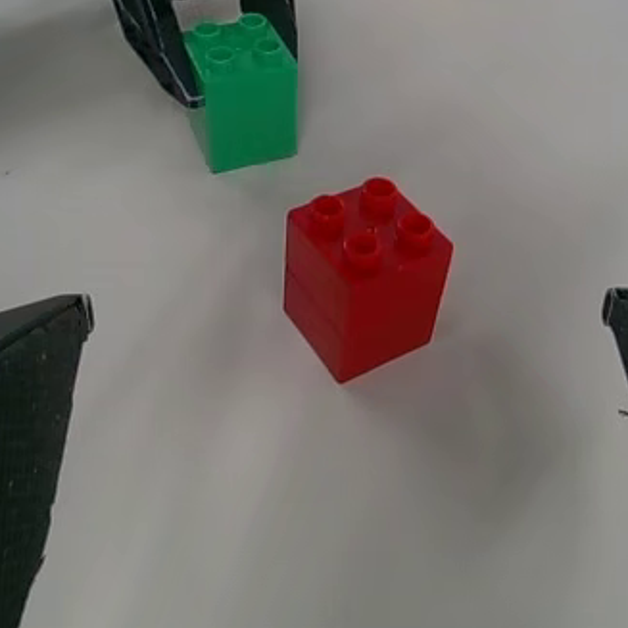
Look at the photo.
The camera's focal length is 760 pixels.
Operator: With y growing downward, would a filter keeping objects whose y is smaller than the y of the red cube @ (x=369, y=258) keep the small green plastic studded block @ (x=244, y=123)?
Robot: yes
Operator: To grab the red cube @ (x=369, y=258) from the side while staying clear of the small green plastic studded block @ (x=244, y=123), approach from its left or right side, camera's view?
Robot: right
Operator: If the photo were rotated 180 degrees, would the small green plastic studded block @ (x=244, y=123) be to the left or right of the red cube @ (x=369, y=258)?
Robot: right
